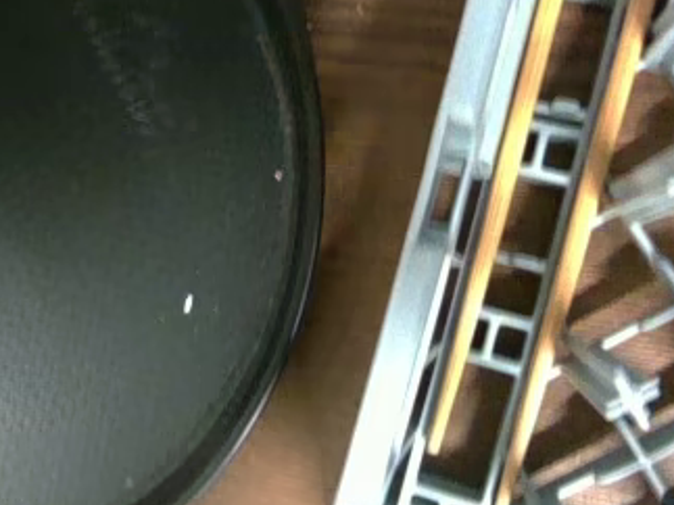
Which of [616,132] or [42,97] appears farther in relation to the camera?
[42,97]

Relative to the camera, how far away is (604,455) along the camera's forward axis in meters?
0.24

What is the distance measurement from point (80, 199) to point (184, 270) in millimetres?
57

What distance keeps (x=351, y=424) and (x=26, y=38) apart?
0.708 ft

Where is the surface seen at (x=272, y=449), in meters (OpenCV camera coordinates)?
(-0.026, 0.079, 0.269)

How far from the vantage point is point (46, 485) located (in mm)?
283

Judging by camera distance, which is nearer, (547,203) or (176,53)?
(547,203)

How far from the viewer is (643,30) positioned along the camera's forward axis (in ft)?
0.74

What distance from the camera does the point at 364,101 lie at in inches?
10.46

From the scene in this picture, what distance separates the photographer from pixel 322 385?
26.5cm

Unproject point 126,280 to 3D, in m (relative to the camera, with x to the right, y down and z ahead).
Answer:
(-0.088, 0.012, 0.279)

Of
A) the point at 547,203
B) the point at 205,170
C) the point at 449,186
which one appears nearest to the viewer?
the point at 449,186

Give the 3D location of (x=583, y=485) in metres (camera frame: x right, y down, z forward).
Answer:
(0.083, 0.079, 0.229)

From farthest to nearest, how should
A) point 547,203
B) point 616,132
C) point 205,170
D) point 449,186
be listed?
point 205,170
point 547,203
point 616,132
point 449,186

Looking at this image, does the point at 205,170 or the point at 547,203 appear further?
the point at 205,170

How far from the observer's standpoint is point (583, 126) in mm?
232

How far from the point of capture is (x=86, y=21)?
11.27 inches

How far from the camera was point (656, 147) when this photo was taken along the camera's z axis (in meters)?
0.24

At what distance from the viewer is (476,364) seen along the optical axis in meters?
0.25

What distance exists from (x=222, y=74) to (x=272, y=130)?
3.2 centimetres

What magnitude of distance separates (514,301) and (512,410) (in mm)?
38

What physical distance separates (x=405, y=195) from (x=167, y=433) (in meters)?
0.14

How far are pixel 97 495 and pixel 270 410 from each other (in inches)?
3.36
